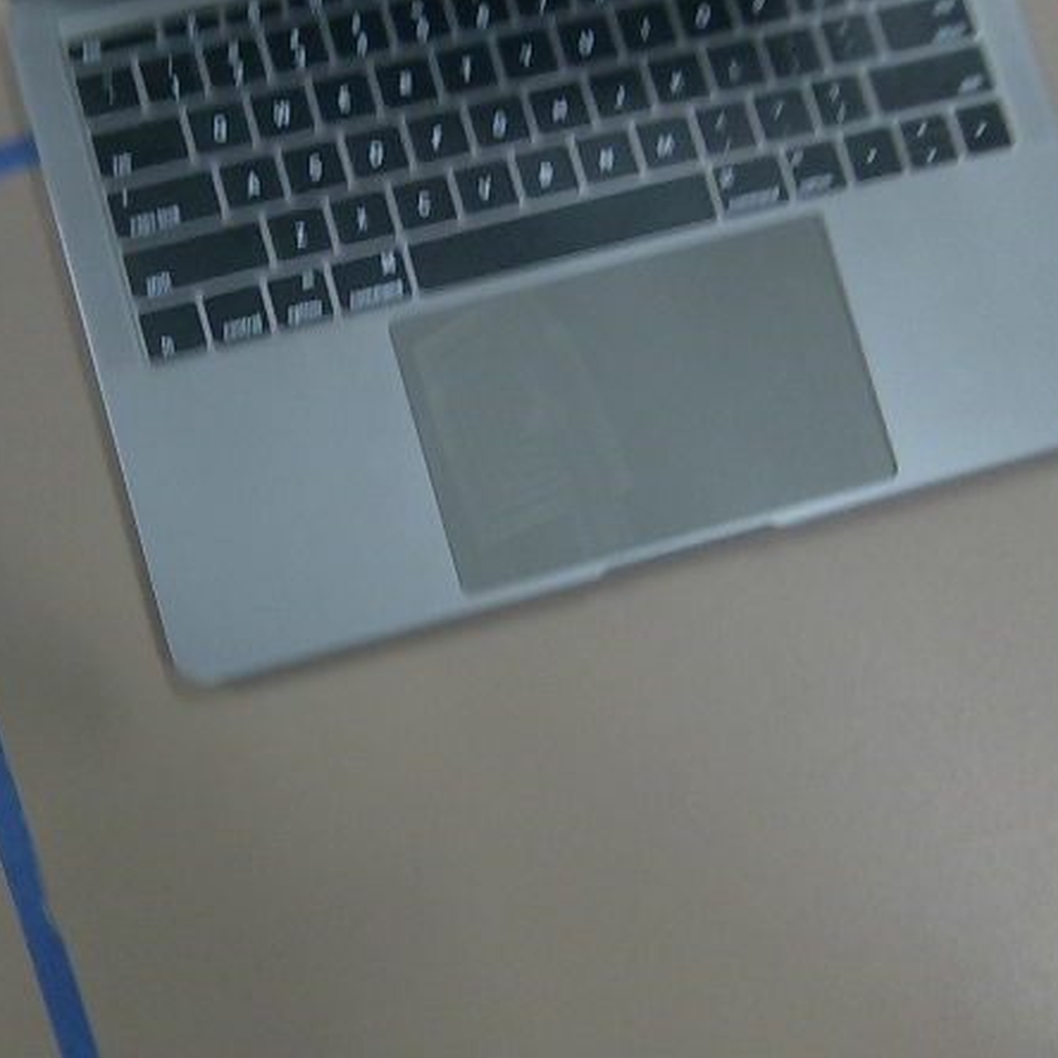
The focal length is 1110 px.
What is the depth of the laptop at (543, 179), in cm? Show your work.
Real span ≈ 30.7 cm
Edges: (79, 304), (1030, 49)
Apparent span = sqrt((1030 - 79)^2 + (304 - 49)^2) = 985 px
Distance from the camera = focal length * real span / apparent span = 1110 * 30.7 / 985 = 34.6 cm
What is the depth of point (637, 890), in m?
0.33
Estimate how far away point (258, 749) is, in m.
0.32
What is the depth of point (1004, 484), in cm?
34.6
